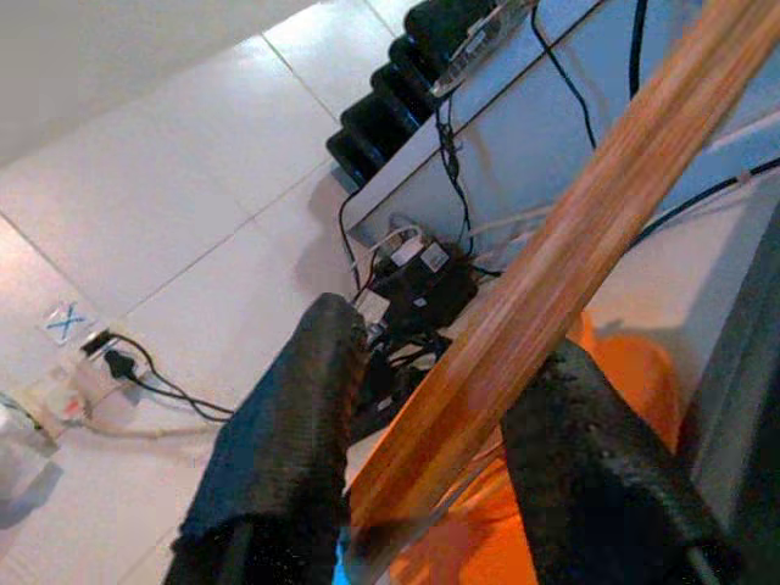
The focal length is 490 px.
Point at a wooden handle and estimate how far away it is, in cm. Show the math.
Location: (472, 386)
Edge pixels: (519, 257), (583, 305)
Size in the image = √((583 - 519)² + (305 - 257)²) = 80 px
Physical size ≈ 1.3 cm
Distance from the camera = focal length · physical size / size in the image = 490 · 1.3 / 80 = 8.0 cm
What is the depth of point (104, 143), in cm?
77.3
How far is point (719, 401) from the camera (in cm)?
26.3
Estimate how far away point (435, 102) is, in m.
0.575
